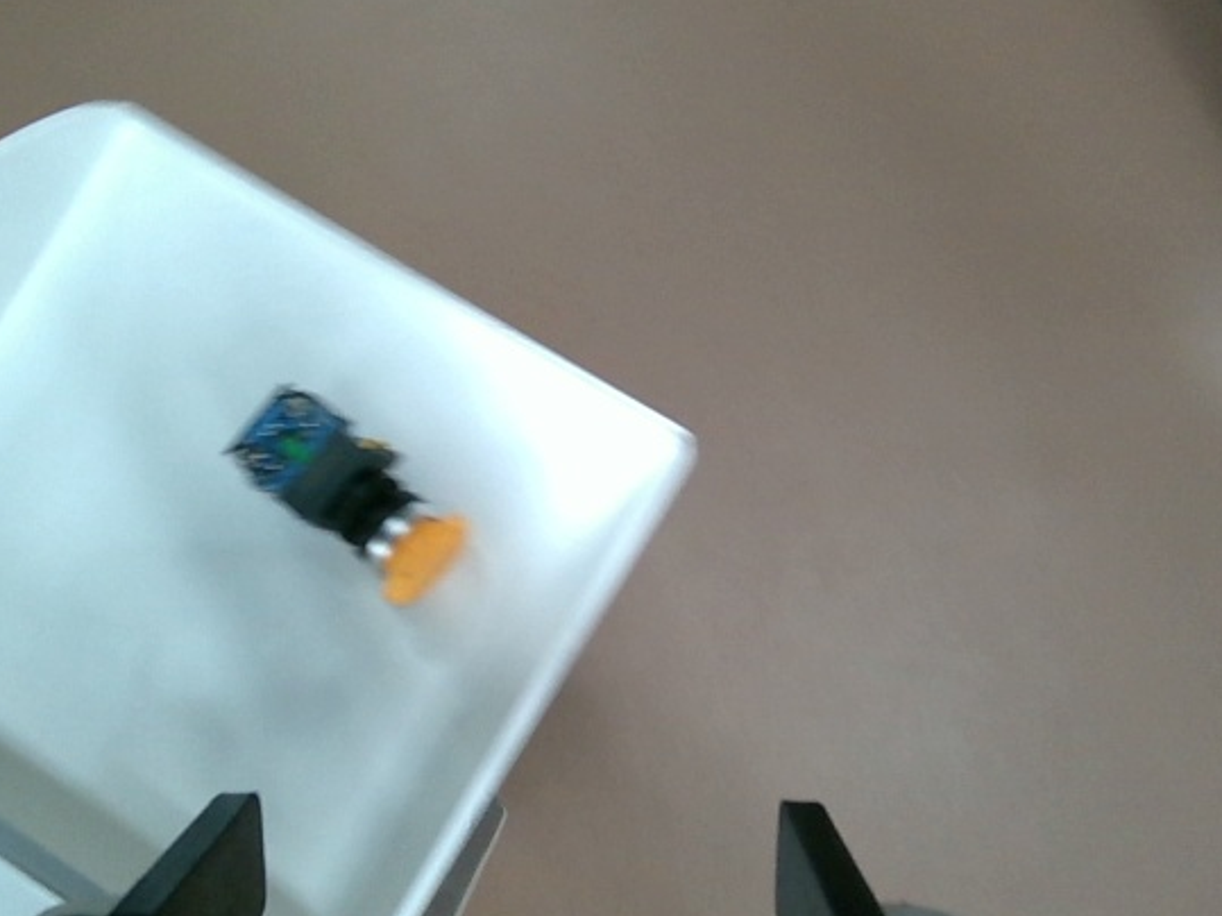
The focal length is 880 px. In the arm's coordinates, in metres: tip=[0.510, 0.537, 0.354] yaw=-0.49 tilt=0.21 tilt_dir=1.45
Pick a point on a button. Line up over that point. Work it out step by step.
Button: at (359, 506)
Where the gripper would land: (611, 653)
Error right in the image: about -0.073 m
Error up in the image: about 0.070 m
Image right, in the arm's axes = (cos(yaw), sin(yaw)) = (cos(-0.49), sin(-0.49)) = (0.882, -0.471)
Image up, in the arm's axes = (-sin(yaw), cos(yaw)) = (0.471, 0.882)
Move = error right * image right + error up * image up = -0.073 * (0.882, -0.471) + 0.070 * (0.471, 0.882) = (-0.031, 0.096) m
Goal = tip + move = (0.510, 0.537) + (-0.031, 0.096) = (0.479, 0.633) m
Distance to move = sqrt((-0.031)^2 + 0.096^2) = 0.101 m
Lined up before the move (within 0.02 m)? 0.101 >= 0.02, so no
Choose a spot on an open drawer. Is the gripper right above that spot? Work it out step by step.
Open drawer: at (130, 704)
Where the gripper would land: (611, 653)
Error right in the image: about -0.170 m
Error up in the image: about 0.000 m
Image right, in the arm's axes = (cos(yaw), sin(yaw)) = (cos(-0.49), sin(-0.49)) = (0.882, -0.471)
Image up, in the arm's axes = (-sin(yaw), cos(yaw)) = (0.471, 0.882)
Move = error right * image right + error up * image up = -0.170 * (0.882, -0.471) + 0.000 * (0.471, 0.882) = (-0.150, 0.080) m
Goal = tip + move = (0.510, 0.537) + (-0.150, 0.080) = (0.360, 0.617) m
Distance to move = sqrt((-0.150)^2 + 0.080^2) = 0.170 m
Lined up (within 0.02 m)? 0.170 >= 0.02, so no
